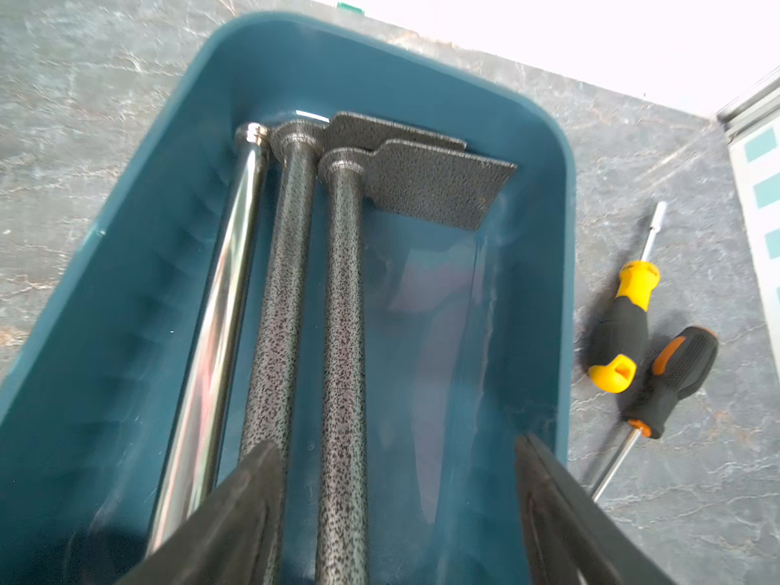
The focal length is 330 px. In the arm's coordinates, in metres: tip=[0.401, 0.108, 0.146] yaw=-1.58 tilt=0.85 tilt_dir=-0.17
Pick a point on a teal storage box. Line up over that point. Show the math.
Teal storage box: at (43, 509)
Spot straight below the gripper: (372, 451)
Offset right in the picture ~ -0.151 m
Offset up in the picture ~ -0.024 m
Picture right, in the arm's axes = (cos(yaw), sin(yaw)) = (cos(-1.58), sin(-1.58)) = (-0.009, -1.000)
Picture up, in the arm's axes = (-sin(yaw), cos(yaw)) = (1.000, -0.009)
Move = offset right * picture right + offset up * picture up = -0.151 * (-0.009, -1.000) + (-0.024) * (1.000, -0.009) = (-0.023, 0.151) m
Goal = tip + move = (0.401, 0.108) + (-0.023, 0.151) = (0.378, 0.259) m
Length of the move = sqrt((-0.023)**2 + 0.151**2) = 0.153 m
Lined up before moving (within 0.02 m)? 0.153 >= 0.02, so no
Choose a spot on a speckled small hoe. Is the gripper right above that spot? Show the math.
Speckled small hoe: at (400, 165)
Spot straight below the gripper: (372, 451)
Offset right in the picture ~ 0.015 m
Offset up in the picture ~ 0.166 m
Picture right, in the arm's axes = (cos(yaw), sin(yaw)) = (cos(-1.58), sin(-1.58)) = (-0.009, -1.000)
Picture up, in the arm's axes = (-sin(yaw), cos(yaw)) = (1.000, -0.009)
Move = offset right * picture right + offset up * picture up = 0.015 * (-0.009, -1.000) + 0.166 * (1.000, -0.009) = (0.166, -0.016) m
Goal = tip + move = (0.401, 0.108) + (0.166, -0.016) = (0.567, 0.092) m
Length of the move = sqrt(0.166**2 + (-0.016)**2) = 0.167 m
Lined up (within 0.02 m)? 0.167 >= 0.02, so no
